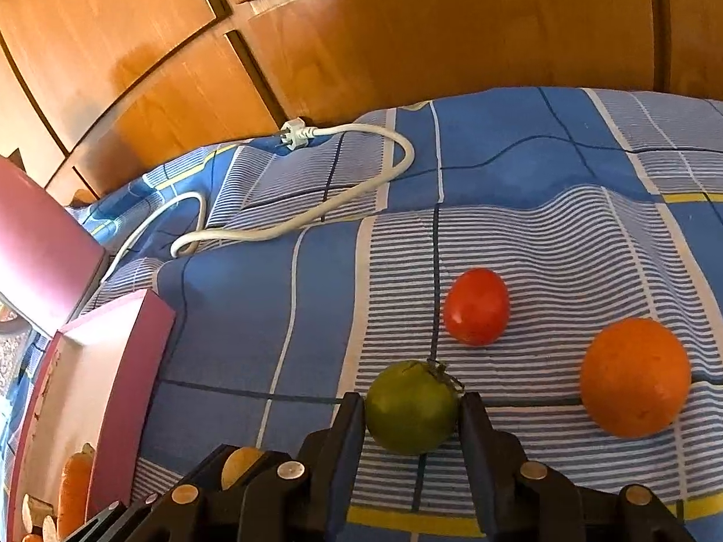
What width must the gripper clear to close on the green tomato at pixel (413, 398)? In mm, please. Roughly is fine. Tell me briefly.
Something like 30mm.

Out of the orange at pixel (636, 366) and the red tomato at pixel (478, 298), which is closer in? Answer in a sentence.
The orange is closer to the camera.

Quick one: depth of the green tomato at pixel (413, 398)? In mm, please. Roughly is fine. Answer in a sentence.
I'd estimate 109mm.

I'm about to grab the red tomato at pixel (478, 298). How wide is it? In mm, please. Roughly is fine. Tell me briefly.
Somewhere near 26mm.

